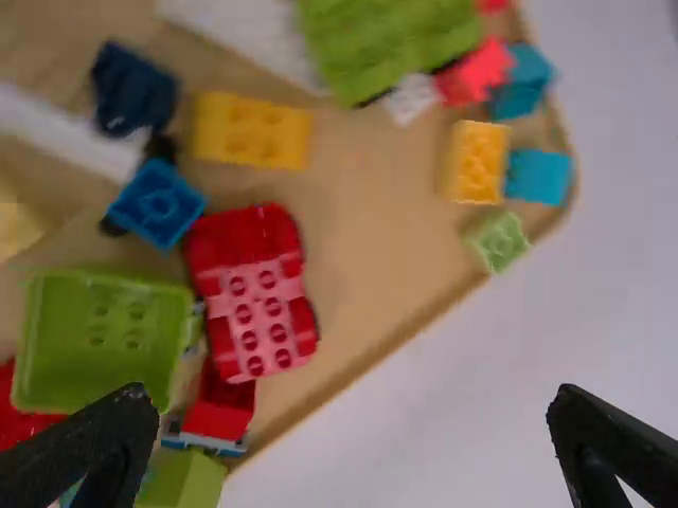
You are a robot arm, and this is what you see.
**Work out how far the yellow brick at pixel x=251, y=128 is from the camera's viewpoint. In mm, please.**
210 millimetres

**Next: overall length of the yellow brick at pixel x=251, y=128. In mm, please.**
60 millimetres

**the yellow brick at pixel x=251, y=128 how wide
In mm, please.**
34 millimetres

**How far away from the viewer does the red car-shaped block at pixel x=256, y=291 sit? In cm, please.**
22.0 centimetres

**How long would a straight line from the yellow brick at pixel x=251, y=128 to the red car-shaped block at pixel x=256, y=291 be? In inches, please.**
3.3 inches

